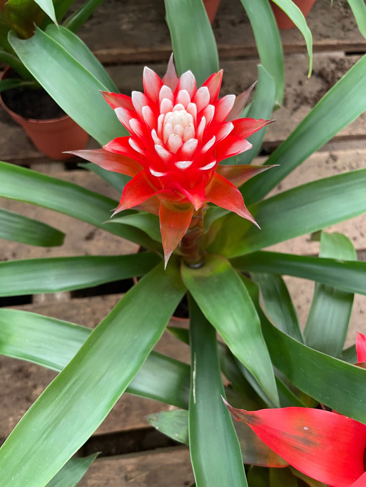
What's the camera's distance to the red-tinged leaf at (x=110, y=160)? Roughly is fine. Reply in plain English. The scene depth at the red-tinged leaf at (x=110, y=160) is 297mm.
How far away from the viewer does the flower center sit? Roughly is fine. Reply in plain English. The depth of the flower center is 262mm.
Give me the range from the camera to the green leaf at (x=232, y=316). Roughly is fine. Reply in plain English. The green leaf at (x=232, y=316) lies at roughly 326mm from the camera.
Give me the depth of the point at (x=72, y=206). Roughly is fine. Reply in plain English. The picture puts the point at (x=72, y=206) at a depth of 360mm.
